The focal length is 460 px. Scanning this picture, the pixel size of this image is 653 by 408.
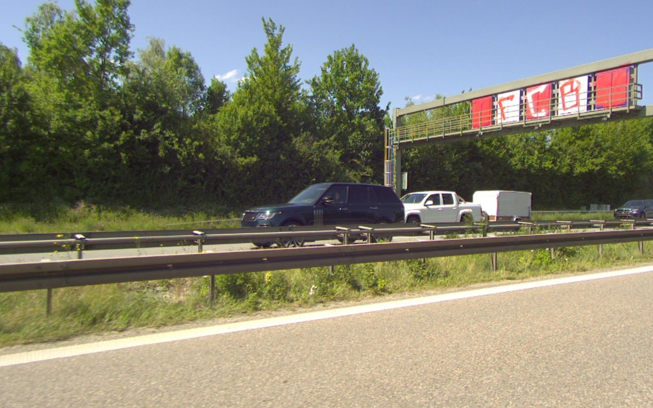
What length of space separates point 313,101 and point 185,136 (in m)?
13.3

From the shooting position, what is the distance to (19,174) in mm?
26326

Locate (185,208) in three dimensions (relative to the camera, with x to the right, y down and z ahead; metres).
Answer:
(-8.75, 0.30, 28.32)

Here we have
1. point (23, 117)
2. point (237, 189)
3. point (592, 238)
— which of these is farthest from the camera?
point (237, 189)

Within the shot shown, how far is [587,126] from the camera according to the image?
52.8 meters

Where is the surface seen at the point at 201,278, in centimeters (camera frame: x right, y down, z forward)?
(-189, 108, 693)

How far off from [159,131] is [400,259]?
23.5 metres

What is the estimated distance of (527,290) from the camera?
7.15 meters

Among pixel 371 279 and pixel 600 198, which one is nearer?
pixel 371 279

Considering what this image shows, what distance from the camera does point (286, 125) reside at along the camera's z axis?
3556cm

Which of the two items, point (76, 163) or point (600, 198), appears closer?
point (76, 163)

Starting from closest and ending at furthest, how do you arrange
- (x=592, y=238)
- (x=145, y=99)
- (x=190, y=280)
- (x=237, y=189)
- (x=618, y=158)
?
(x=190, y=280)
(x=592, y=238)
(x=145, y=99)
(x=237, y=189)
(x=618, y=158)

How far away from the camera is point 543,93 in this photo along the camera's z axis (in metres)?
25.5

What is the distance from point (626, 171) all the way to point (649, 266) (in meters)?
56.8

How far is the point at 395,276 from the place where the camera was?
7905 millimetres

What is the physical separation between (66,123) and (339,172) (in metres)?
18.0

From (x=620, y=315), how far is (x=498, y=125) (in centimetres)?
2385

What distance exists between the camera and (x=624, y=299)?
6650 millimetres

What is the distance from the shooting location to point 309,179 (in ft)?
111

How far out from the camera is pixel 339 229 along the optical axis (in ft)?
34.0

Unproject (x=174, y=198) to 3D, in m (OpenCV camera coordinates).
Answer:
(-9.71, -0.37, 29.06)

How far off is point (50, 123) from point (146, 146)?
5245mm
